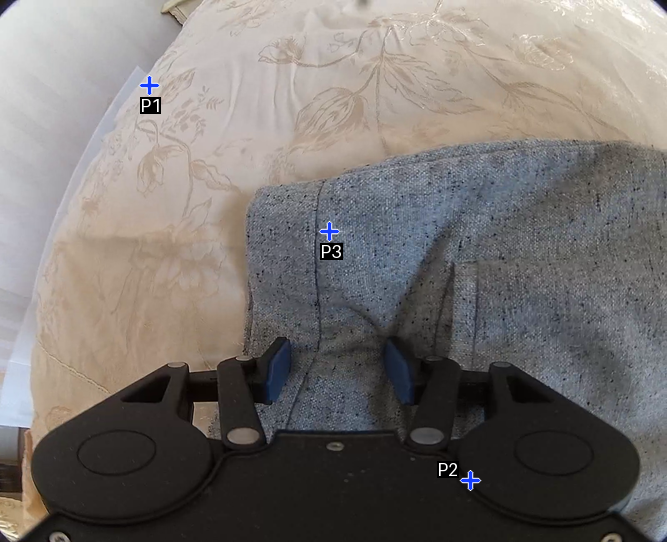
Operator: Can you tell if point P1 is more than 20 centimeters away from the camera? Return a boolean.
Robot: true
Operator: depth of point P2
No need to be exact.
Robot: 4 centimeters
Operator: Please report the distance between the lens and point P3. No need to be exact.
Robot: 12 centimeters
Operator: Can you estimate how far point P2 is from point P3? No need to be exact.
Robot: 10 centimeters
